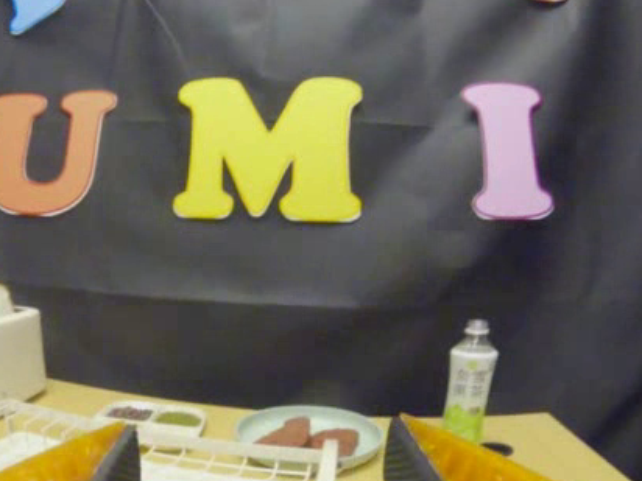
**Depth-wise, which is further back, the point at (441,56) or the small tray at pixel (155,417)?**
The point at (441,56).

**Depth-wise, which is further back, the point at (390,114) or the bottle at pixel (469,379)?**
The point at (390,114).

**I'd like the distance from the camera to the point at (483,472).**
Roughly 10.8cm.

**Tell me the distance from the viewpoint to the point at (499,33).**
Roughly 93.3cm.

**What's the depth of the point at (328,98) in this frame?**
Roughly 93.4cm.

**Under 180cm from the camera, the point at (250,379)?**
Yes.

